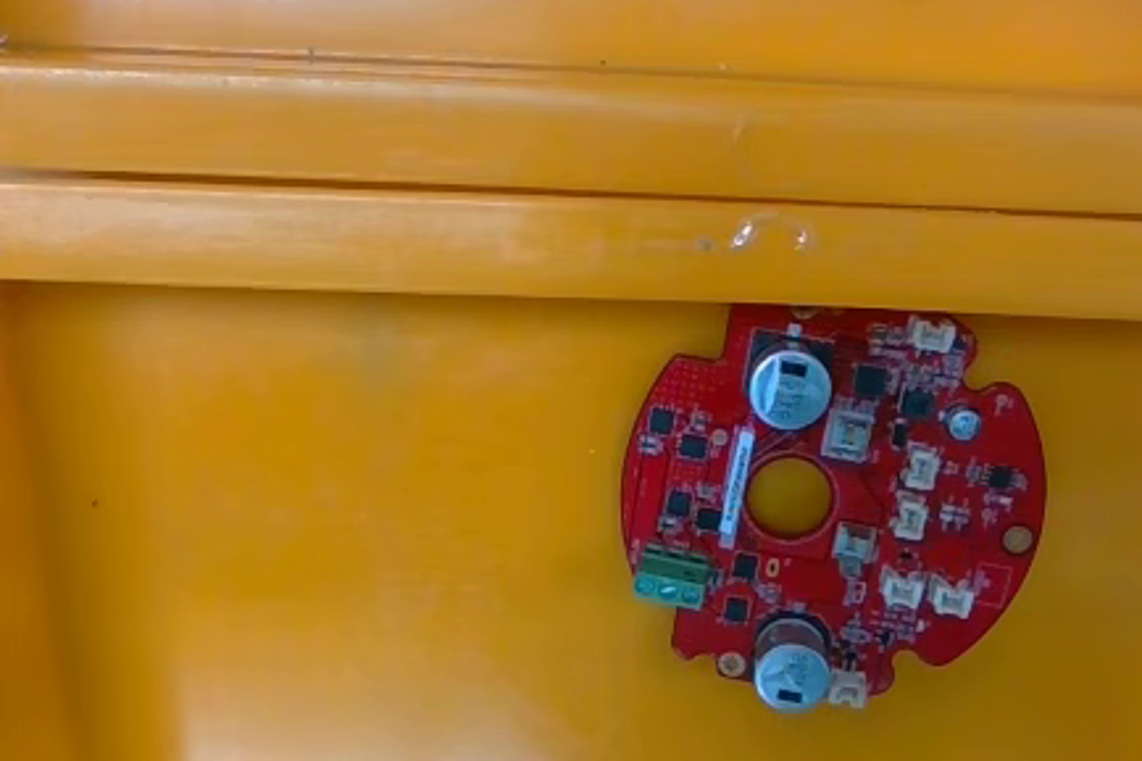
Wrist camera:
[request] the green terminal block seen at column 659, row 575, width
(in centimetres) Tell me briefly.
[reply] About 1.5 cm across.
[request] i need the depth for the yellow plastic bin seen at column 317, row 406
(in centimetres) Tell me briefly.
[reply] Maybe 22.7 cm.
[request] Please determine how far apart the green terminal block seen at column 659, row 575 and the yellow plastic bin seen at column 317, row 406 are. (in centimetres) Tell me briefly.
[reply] Around 8.4 cm.
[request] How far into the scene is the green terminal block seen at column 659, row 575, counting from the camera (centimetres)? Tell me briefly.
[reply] It's roughly 22.5 cm from the lens.
